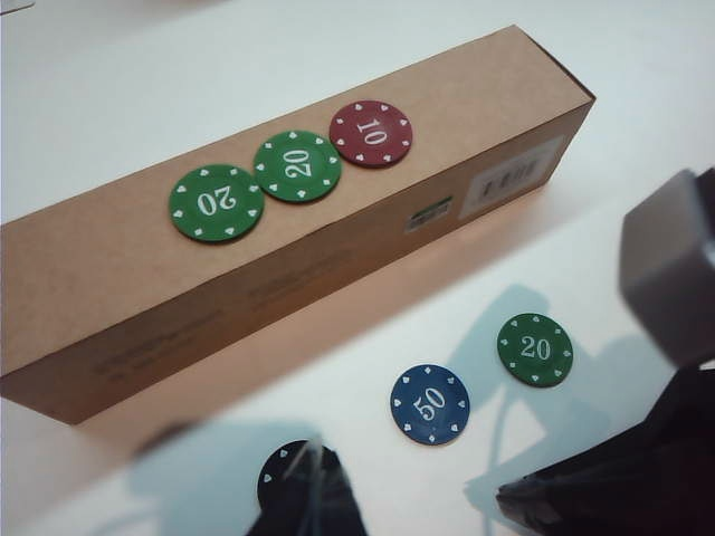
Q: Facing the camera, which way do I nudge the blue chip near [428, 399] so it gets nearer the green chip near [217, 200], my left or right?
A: Right.
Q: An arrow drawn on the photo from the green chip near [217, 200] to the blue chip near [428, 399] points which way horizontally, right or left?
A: Right.
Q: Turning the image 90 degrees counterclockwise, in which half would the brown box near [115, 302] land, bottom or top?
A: Bottom.
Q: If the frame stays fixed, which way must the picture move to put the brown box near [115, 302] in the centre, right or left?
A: Right.
